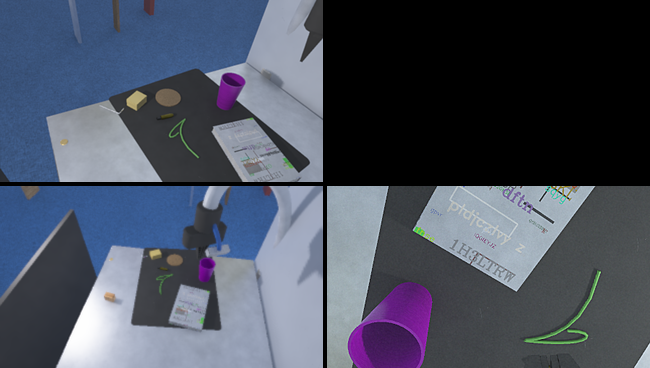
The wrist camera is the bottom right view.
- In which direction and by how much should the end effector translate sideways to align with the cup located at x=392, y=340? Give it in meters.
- 0.154 meters to the left
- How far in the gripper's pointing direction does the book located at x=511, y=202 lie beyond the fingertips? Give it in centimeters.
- 29.1 centimeters
